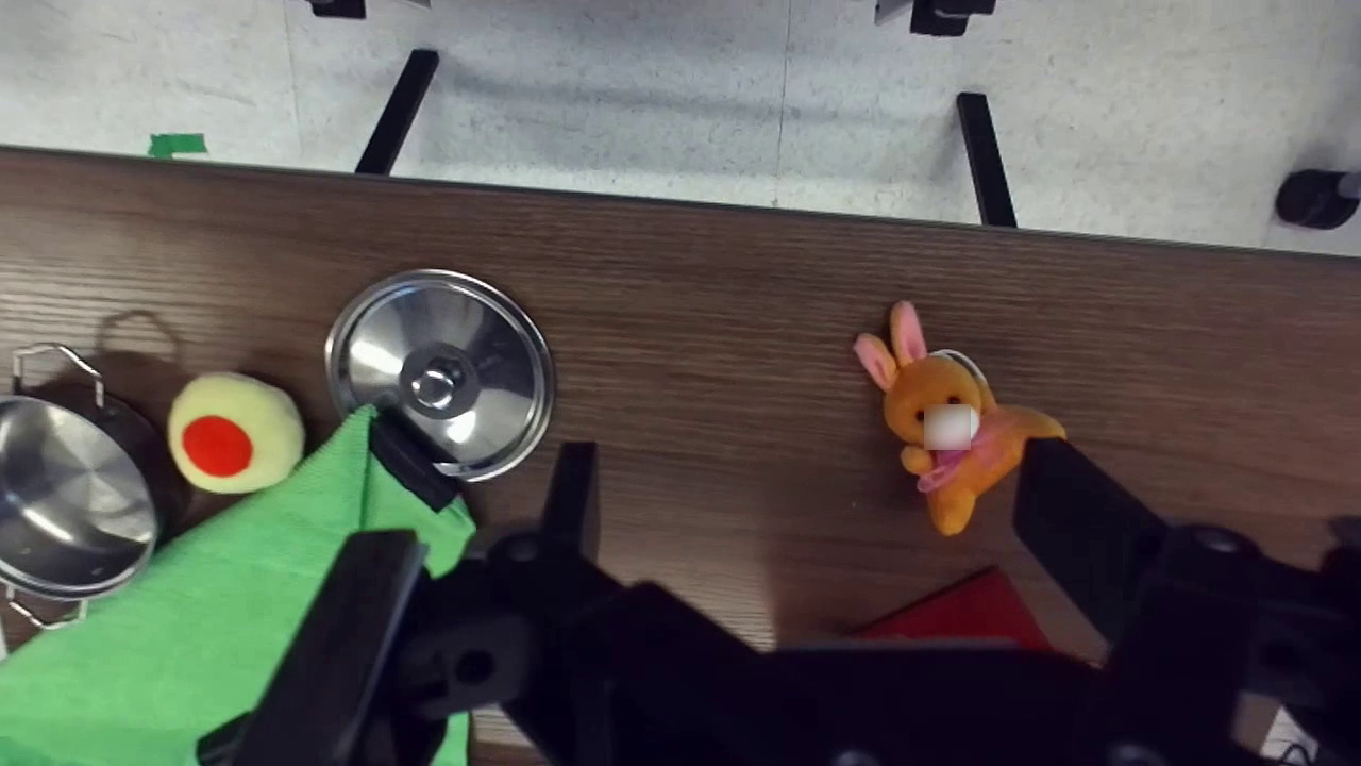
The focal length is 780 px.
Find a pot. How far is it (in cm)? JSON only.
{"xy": [87, 469], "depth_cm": 35.2}
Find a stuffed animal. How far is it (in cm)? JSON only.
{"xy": [928, 384], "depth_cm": 31.4}
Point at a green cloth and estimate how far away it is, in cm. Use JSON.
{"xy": [130, 682], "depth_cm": 39.1}
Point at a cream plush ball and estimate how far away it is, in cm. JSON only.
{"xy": [234, 429], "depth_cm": 31.5}
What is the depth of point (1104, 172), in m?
0.978
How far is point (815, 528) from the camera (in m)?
0.358
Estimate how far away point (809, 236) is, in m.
0.315
